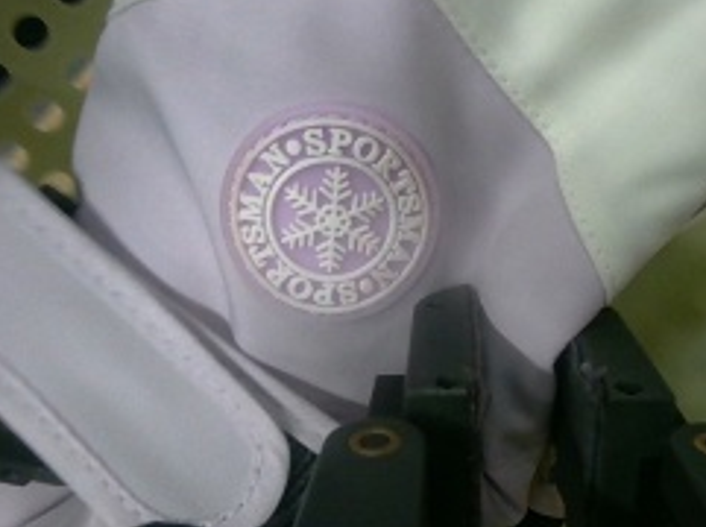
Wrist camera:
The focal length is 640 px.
In reality, the round embossed snowflake badge at x=329, y=218 is 0.029 metres wide.
